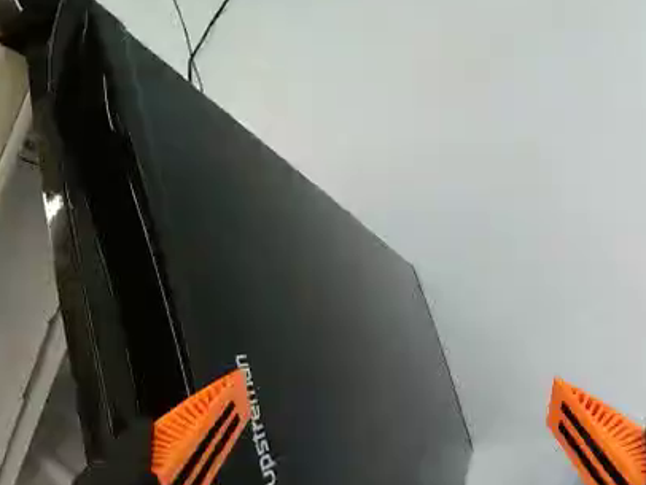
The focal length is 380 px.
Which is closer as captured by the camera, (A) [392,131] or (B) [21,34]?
(B) [21,34]

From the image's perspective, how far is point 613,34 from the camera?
2.774 feet

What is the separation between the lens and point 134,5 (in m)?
1.564

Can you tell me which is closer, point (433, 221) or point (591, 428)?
point (591, 428)

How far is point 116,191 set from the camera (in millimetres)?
227

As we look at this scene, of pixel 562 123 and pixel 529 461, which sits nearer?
pixel 529 461

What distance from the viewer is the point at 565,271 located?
76.6cm

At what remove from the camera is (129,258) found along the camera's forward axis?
0.721 feet

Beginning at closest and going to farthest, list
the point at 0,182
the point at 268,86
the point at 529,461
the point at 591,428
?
the point at 591,428 → the point at 0,182 → the point at 529,461 → the point at 268,86

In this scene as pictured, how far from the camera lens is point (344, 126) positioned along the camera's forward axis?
110.1 cm

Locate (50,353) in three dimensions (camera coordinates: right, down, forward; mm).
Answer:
(-248, 106, 395)

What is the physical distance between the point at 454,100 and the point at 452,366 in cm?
66.5

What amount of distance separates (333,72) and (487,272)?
2.326 ft

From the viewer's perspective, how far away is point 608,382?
0.671 m

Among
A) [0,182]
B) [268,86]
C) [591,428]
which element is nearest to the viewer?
[591,428]

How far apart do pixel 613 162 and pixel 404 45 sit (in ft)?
2.022

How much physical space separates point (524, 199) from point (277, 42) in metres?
0.861

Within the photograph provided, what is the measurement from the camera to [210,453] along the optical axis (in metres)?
0.148

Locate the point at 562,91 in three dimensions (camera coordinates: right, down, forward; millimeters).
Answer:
(564, -361, 866)

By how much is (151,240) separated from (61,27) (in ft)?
0.359

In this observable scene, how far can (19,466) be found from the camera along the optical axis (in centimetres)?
40.0

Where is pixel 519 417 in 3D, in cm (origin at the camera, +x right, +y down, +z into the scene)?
(42.8, 38.3, 73.1)

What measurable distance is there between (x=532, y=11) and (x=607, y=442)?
1.134 metres
